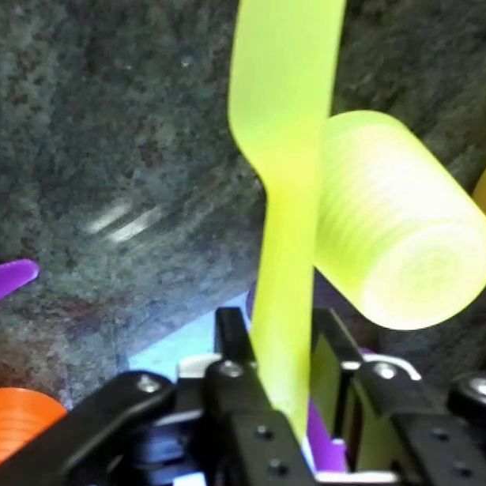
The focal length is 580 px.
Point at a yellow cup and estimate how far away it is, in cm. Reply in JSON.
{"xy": [405, 238], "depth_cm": 21.0}
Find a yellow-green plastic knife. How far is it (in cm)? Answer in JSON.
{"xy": [286, 40], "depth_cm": 13.6}
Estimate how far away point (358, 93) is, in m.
0.264
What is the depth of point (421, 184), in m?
0.219
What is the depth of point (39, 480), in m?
0.092
